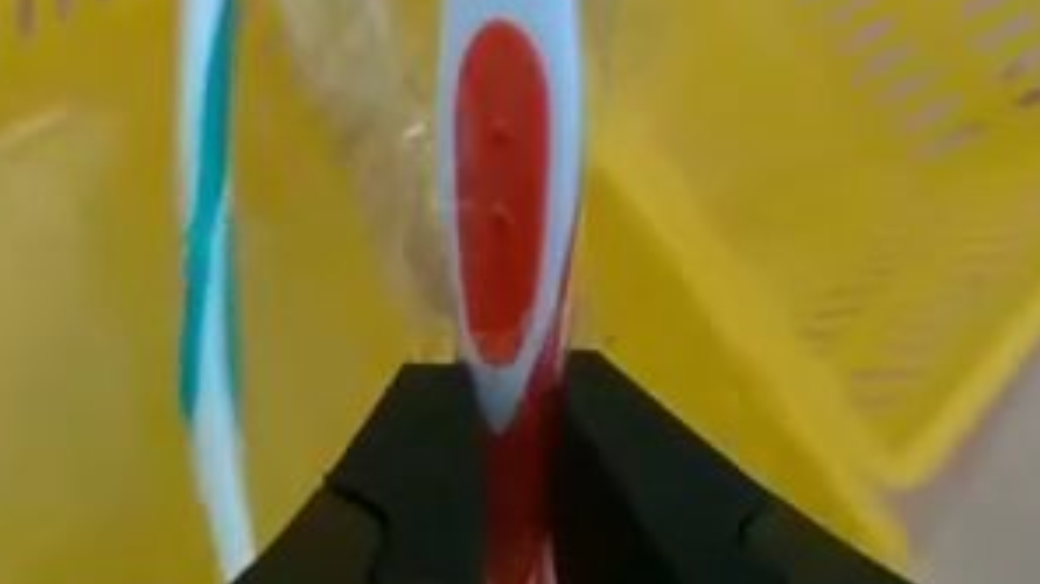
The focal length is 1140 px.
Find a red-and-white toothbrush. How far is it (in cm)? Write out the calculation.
Location: (509, 127)
Edge pixels: (439, 180), (579, 180)
Size in pixels = 579 - 439 = 140 px
Actual size ≈ 1.1 cm
Depth = focal length * actual size / size in pixels = 1140 * 1.1 / 140 = 9.0 cm
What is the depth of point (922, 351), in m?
0.193
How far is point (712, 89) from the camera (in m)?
0.249
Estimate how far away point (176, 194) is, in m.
0.194
